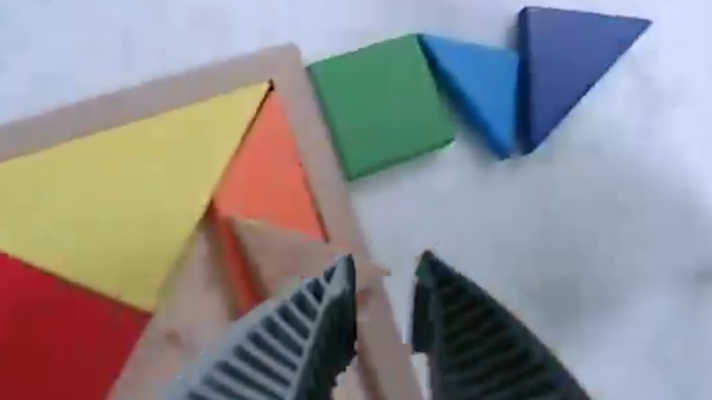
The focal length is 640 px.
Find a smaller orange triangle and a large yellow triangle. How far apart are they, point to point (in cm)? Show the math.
Smaller orange triangle: at (275, 179), depth ≈ 17.3 cm
Large yellow triangle: at (111, 197), depth ≈ 16.1 cm
Difference in the image plane ≈ 3.9 cm
Depth difference = 17.3 − 16.1 = 1.2 cm
Total distance = √(difference in the image plane² + depth difference²) = √(3.9² + 1.2²) = 4.1 cm
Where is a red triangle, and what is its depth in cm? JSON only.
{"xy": [11, 348], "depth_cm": 15.0}
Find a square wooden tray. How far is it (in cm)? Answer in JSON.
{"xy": [111, 107], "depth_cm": 16.6}
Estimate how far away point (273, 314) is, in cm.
10.7
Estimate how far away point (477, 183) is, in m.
0.189
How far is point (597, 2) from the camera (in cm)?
20.4
